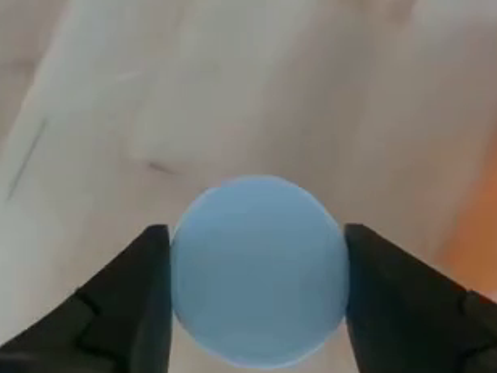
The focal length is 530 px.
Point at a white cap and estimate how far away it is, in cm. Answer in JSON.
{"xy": [258, 246], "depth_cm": 10.0}
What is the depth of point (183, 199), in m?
0.207
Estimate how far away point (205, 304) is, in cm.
10.0
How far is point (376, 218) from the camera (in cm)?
20.6
